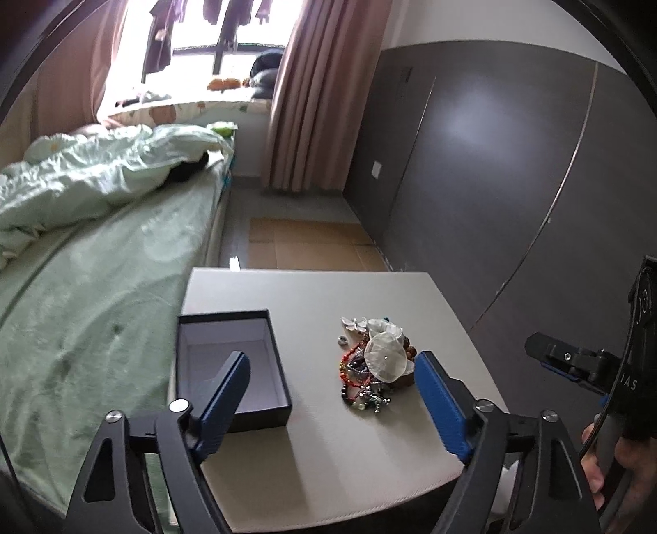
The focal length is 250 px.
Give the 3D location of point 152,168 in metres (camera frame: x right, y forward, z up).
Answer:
(-0.469, 0.494, 0.309)

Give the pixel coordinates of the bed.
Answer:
[95,296]

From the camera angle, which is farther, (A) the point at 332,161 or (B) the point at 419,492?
(A) the point at 332,161

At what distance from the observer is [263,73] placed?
1183 mm

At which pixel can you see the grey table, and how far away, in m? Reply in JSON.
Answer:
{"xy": [329, 452], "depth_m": 0.217}

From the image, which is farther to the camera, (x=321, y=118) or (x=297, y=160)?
(x=297, y=160)

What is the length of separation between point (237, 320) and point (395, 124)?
4.229 feet

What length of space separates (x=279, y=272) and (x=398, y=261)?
87.5 centimetres

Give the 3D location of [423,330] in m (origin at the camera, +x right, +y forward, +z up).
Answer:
(0.143, 0.370, -0.070)

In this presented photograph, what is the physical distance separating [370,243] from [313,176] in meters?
0.645

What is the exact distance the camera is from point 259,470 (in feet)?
0.611

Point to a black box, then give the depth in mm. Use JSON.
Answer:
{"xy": [205, 359], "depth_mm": 257}

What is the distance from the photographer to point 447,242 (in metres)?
0.855

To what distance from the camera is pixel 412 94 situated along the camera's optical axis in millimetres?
922

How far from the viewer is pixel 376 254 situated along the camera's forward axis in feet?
4.345

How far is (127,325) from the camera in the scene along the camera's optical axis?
0.256 m

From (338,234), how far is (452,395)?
1.352m

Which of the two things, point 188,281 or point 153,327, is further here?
point 188,281

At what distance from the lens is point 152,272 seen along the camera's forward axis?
33.5cm

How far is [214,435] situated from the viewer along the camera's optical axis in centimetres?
6.7
